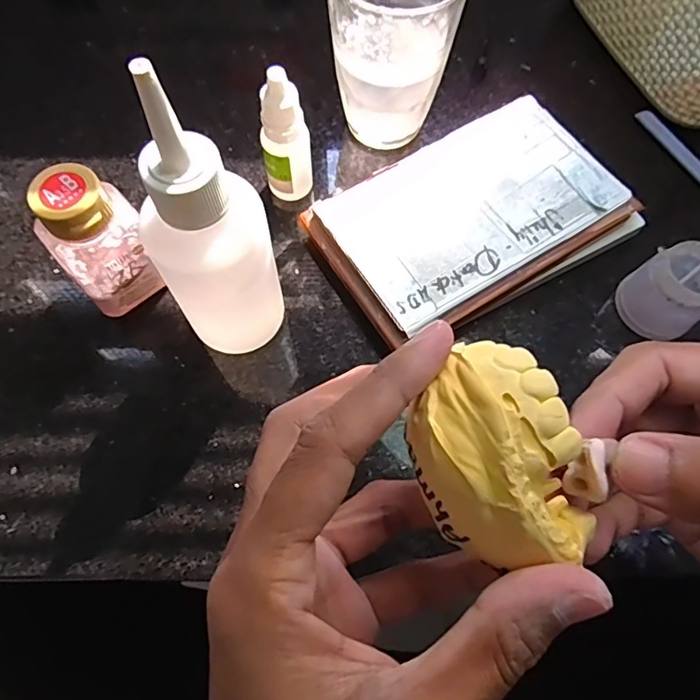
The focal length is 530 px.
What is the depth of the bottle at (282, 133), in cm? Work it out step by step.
Edge pixels: (272, 65), (297, 201)
Real size ≈ 7.1 cm
Size in pixels = √((297 - 272)² + (201 - 65)²) = 138 px
Distance from the camera = focal length × real size / size in pixels = 530 × 7.1 / 138 = 27.3 cm
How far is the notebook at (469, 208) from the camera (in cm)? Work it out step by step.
Edge pixels: (346, 289), (594, 158)
Real size ≈ 15.1 cm
Size in pixels = √((594 - 346)² + (289 - 158)²) = 280 px
Distance from the camera = focal length × real size / size in pixels = 530 × 15.1 / 280 = 28.6 cm
